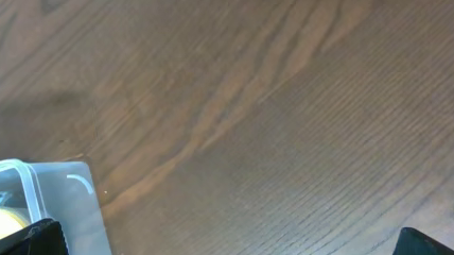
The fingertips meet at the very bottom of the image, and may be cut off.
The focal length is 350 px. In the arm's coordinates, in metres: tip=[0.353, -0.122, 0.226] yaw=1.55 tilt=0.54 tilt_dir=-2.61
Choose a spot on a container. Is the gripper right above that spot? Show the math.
Container: at (45, 190)
Going straight down, the gripper lands at: (302, 170)
Gap right in the picture ~ -0.220 m
Gap up in the picture ~ -0.019 m
Picture right, in the arm's axes = (cos(yaw), sin(yaw)) = (cos(1.55), sin(1.55)) = (0.021, 1.000)
Picture up, in the arm's axes = (-sin(yaw), cos(yaw)) = (-1.000, 0.021)
Move = gap right * picture right + gap up * picture up = -0.220 * (0.021, 1.000) + (-0.019) * (-1.000, 0.021) = (0.014, -0.220) m
Target = tip + move = (0.353, -0.122) + (0.014, -0.220) = (0.367, -0.342) m
Distance to move = sqrt(0.014**2 + (-0.220)**2) = 0.220 m
Lined up (within 0.02 m)? 0.220 >= 0.02, so no
